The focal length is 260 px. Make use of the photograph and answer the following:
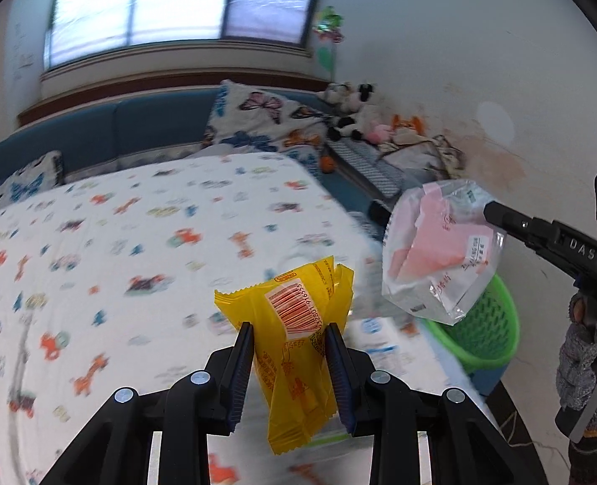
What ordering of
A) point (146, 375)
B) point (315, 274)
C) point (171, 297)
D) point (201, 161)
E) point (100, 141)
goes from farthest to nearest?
point (100, 141) → point (201, 161) → point (171, 297) → point (146, 375) → point (315, 274)

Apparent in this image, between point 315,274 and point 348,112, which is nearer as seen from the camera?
point 315,274

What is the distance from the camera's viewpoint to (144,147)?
1.001 meters

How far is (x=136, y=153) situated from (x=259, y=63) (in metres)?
1.195

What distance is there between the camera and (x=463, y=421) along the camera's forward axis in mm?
47

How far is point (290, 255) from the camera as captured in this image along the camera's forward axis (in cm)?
34.5

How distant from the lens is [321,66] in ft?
4.982

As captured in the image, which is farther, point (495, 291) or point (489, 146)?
point (489, 146)

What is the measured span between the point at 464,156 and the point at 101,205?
120.5 cm

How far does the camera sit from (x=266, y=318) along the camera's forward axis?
0.119m

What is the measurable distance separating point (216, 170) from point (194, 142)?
767mm

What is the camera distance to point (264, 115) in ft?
3.584

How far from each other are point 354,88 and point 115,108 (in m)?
1.238

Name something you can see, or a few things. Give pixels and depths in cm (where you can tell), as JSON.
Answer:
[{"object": "green mesh basket", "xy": [485, 336]}, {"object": "yellow snack wrapper", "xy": [297, 315], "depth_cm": 11.9}, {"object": "table", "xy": [120, 252], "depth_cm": 28.6}, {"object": "bag", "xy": [439, 252], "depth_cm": 18.6}]

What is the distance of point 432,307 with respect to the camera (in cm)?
18.9

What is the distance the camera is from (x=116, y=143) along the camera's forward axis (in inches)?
36.29

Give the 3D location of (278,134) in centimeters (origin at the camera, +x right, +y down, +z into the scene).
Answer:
(-8.9, -51.0, 114.0)

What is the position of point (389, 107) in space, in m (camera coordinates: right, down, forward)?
(0.493, -0.737, 1.197)
